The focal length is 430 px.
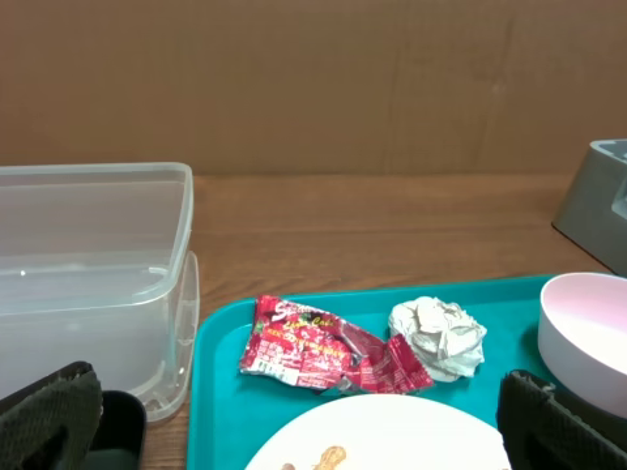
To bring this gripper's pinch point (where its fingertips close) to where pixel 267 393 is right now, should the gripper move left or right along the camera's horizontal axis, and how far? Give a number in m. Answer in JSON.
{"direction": "left", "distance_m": 0.028}

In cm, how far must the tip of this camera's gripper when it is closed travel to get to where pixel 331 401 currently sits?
17.8

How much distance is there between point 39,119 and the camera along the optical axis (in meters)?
0.55

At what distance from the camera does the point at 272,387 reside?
0.29 meters

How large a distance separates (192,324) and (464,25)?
497 mm

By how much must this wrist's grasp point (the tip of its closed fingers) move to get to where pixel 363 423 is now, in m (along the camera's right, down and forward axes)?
(0.034, 0.081, 0.162)

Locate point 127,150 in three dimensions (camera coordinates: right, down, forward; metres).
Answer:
(-0.261, -0.118, 0.586)

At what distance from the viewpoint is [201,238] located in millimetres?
463

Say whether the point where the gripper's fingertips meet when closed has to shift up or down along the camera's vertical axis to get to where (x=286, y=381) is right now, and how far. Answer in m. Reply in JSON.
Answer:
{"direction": "down", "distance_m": 0.066}

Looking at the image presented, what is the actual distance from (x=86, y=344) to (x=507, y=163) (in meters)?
0.63

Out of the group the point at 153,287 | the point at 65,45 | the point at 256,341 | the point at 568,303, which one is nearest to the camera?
the point at 153,287

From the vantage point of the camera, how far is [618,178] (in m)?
0.44

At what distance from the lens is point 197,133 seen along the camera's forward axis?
0.58m

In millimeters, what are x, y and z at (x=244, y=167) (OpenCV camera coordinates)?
(-100, -98, 616)

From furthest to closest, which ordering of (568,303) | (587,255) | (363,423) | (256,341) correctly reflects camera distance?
1. (587,255)
2. (568,303)
3. (256,341)
4. (363,423)

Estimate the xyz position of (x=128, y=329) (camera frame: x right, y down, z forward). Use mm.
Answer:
(-99, 51, 224)

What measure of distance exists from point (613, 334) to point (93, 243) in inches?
17.52

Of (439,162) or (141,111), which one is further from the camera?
(439,162)

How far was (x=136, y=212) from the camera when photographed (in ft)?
1.22

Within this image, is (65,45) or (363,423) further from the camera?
(65,45)

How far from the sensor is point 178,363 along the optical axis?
28.6cm

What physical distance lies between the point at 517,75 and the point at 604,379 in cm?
45.8

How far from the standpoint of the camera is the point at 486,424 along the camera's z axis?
0.823ft

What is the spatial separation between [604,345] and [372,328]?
17.7 centimetres

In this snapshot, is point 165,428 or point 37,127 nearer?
point 165,428

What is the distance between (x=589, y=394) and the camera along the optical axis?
0.28 meters

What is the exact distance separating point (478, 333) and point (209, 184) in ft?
1.36
